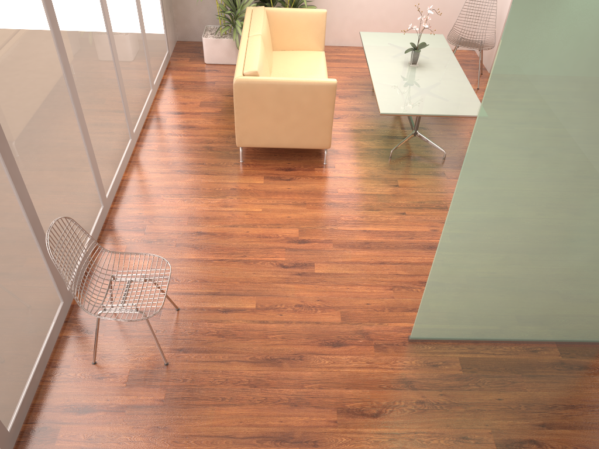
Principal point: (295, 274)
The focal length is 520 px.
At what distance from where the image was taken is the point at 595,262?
2901mm

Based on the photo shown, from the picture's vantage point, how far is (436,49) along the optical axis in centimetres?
545

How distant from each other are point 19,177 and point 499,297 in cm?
280

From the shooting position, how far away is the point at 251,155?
4908 mm

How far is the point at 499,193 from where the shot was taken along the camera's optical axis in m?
2.56

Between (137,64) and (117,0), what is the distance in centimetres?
70

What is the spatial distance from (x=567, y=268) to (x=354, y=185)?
6.91 ft

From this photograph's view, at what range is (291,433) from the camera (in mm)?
2899

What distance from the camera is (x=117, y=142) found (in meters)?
4.41

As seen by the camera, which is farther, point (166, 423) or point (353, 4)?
point (353, 4)

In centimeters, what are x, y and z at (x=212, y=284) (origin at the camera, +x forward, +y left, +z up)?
(369, 59, -7)

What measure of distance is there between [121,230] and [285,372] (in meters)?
1.85

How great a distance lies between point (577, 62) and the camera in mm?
2100

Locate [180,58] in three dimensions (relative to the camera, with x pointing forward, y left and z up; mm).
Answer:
(6418, 1431, 2692)

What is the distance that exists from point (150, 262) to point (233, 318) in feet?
2.76

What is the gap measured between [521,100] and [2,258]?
2.58 metres

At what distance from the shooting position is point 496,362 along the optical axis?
329cm

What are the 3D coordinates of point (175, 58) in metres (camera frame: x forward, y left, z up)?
(6.40, 1.49, 2.68)

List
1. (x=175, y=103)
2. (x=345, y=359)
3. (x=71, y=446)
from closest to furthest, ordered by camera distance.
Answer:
(x=71, y=446) < (x=345, y=359) < (x=175, y=103)

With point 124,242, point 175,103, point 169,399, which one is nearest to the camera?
point 169,399

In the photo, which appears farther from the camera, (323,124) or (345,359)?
(323,124)

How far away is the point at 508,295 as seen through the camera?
122 inches

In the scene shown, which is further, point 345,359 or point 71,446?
point 345,359
